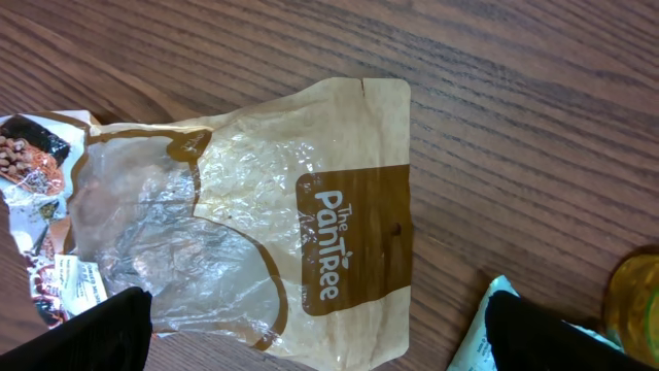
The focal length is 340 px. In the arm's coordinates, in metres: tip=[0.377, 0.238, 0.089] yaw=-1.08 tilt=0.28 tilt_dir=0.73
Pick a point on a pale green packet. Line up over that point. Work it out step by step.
Pale green packet: at (470, 355)
Going straight down, the gripper lands at: (336, 237)
Error right in the picture ≈ 0.070 m
Error up in the picture ≈ -0.065 m
Picture right, in the arm's axes = (cos(yaw), sin(yaw)) = (cos(-1.08), sin(-1.08)) = (0.471, -0.882)
Picture up, in the arm's axes = (-sin(yaw), cos(yaw)) = (0.882, 0.471)
Move = error right × picture right + error up × picture up = 0.070 × (0.471, -0.882) + (-0.065) × (0.882, 0.471) = (-0.024, -0.092) m
New position = tip + move = (0.377, 0.238) + (-0.024, -0.092) = (0.353, 0.146) m
Length of the move = √((-0.024)² + (-0.092)²) = 0.095 m
Already lined up (within 0.02 m)? 0.095 ≥ 0.02, so no
